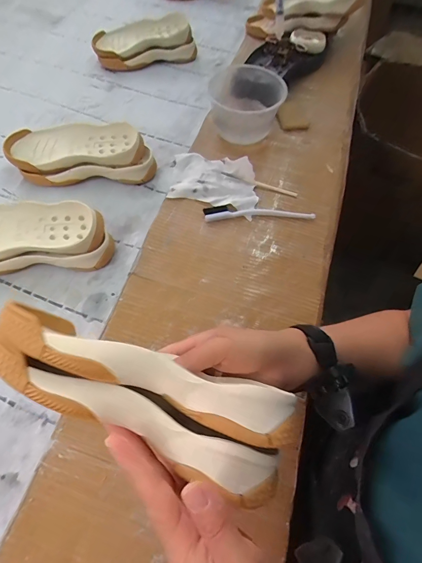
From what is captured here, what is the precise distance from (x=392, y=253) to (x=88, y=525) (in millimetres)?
1149

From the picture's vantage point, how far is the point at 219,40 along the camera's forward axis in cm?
92.9

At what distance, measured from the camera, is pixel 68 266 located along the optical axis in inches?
18.95

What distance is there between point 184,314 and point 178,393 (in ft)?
0.715

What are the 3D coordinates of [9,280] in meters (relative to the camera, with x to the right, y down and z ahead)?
(-0.290, -0.001, 0.479)

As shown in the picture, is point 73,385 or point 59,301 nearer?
point 73,385

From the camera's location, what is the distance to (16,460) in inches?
14.60

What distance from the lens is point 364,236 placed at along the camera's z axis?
1.125 meters

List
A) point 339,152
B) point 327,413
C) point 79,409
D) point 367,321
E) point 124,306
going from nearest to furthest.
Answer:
point 79,409 → point 327,413 → point 367,321 → point 124,306 → point 339,152

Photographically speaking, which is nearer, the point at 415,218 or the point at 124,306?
the point at 124,306

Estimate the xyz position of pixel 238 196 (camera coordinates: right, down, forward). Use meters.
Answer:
(0.044, -0.135, 0.530)

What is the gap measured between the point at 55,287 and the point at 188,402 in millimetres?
339

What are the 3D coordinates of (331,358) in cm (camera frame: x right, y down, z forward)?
(10.8, 6.9, 29.9)

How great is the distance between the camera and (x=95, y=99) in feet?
2.322

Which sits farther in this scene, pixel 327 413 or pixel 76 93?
pixel 76 93

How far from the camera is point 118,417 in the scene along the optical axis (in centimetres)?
21.8

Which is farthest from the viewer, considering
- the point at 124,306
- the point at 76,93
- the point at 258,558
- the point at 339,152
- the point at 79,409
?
the point at 76,93

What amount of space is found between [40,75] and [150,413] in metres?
0.819

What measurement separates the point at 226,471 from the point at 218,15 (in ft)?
3.718

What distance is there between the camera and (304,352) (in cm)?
29.2

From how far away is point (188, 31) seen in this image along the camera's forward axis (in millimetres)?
765

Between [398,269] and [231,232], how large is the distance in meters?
0.923

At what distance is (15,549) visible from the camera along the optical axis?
1.006 ft
